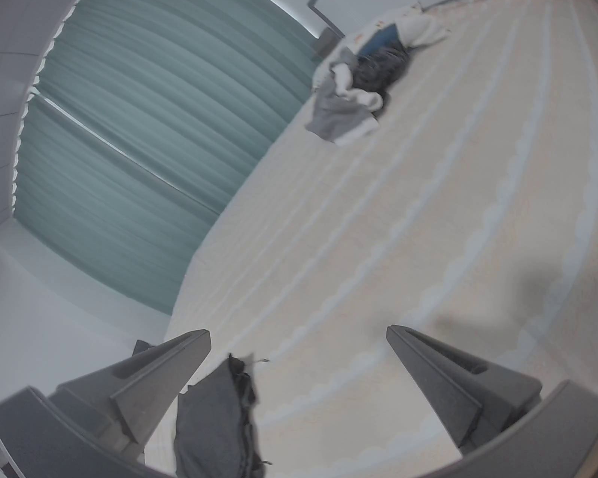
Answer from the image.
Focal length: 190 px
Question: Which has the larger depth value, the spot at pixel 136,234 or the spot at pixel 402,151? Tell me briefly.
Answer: I'd go with the spot at pixel 136,234.

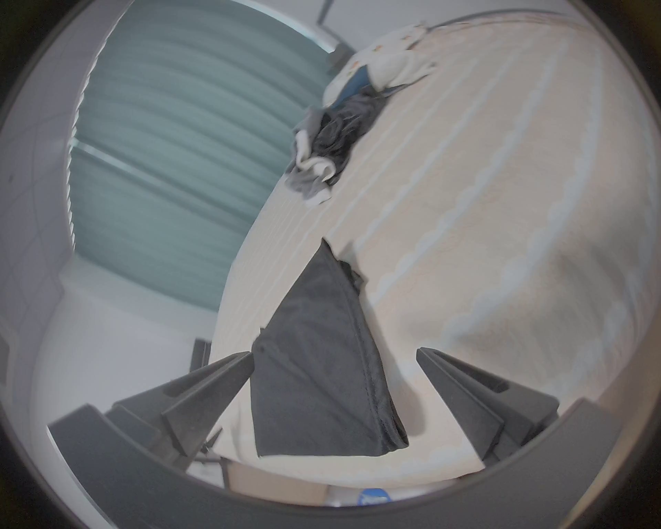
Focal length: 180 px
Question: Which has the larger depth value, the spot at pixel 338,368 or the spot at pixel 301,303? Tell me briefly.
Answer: I'd go with the spot at pixel 301,303.

